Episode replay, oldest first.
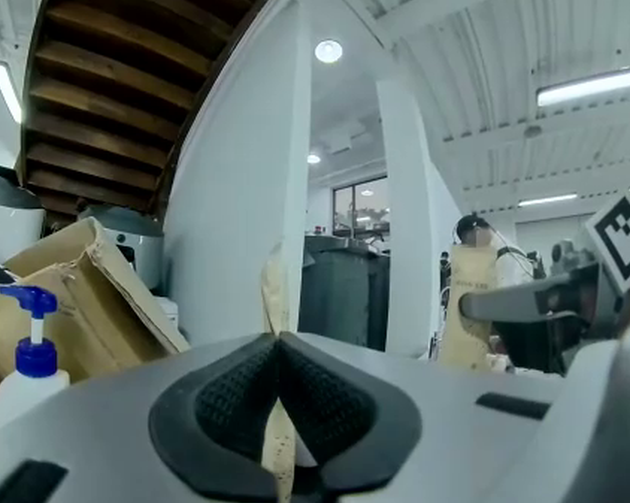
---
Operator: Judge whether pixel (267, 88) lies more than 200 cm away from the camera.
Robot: no
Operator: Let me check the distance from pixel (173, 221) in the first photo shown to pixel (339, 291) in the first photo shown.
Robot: 149.9 cm
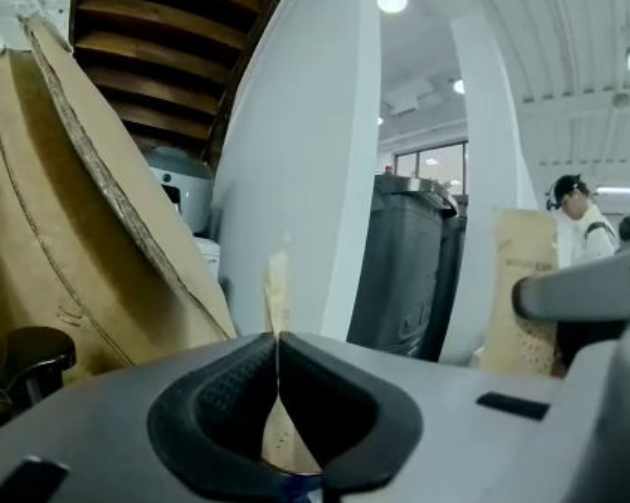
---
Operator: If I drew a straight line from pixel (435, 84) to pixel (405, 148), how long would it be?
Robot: 181.2 cm
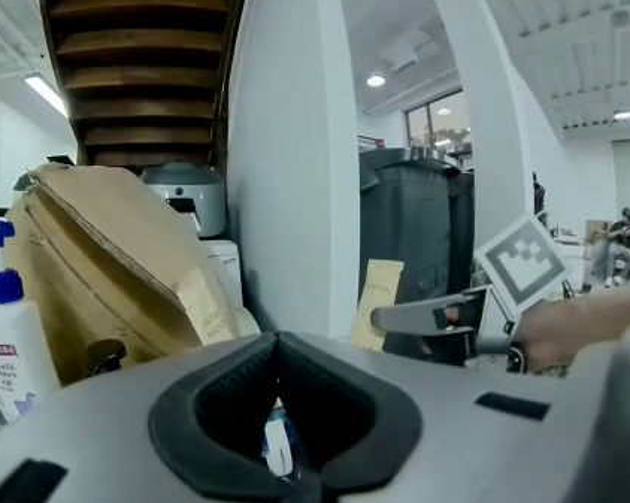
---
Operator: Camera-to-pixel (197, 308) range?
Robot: 18.0 cm
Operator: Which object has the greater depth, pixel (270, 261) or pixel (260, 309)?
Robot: pixel (260, 309)
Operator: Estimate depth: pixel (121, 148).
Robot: 143.2 cm
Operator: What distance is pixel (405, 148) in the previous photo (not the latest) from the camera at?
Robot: 555.1 cm
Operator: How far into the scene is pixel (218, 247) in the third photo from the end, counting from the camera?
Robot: 97.5 cm
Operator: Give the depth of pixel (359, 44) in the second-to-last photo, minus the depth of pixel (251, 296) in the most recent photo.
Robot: -92.3 cm
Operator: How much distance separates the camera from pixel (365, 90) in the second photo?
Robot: 52.4 cm
